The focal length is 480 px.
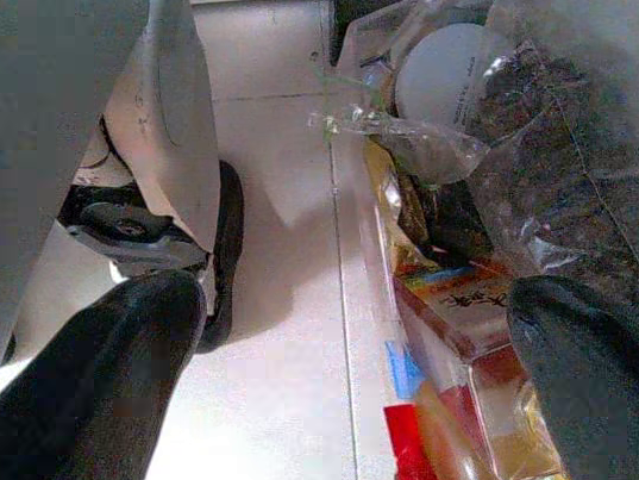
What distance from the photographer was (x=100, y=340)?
69 mm

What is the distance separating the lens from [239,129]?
57.2 centimetres

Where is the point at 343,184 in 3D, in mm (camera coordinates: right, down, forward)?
(29, -67, 583)

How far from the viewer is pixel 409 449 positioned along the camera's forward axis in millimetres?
304

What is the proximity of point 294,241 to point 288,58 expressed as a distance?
0.702 feet

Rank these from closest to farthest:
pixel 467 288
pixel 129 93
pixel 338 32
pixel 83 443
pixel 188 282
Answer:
pixel 83 443, pixel 188 282, pixel 129 93, pixel 467 288, pixel 338 32

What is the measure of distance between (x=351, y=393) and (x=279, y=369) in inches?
3.51

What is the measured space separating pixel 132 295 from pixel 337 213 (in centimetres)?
50.8

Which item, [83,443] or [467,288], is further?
[467,288]

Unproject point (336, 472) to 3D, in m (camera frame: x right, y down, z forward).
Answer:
(0.019, 0.269, 0.558)

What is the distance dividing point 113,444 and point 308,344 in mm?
514

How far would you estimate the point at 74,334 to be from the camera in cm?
7.1

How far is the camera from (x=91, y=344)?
0.068 m

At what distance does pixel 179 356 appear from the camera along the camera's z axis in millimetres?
93

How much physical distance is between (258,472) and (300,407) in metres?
0.087

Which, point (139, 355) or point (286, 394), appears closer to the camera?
point (139, 355)

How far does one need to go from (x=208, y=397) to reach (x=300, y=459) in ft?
0.422

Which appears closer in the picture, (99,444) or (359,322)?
(99,444)

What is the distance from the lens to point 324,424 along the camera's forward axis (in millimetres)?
564

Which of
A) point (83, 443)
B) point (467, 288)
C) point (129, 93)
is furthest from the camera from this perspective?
point (467, 288)

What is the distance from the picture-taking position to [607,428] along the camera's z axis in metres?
0.073

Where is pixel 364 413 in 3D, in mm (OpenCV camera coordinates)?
(53, 202, 560)

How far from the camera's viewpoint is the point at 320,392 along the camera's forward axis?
56.6 cm
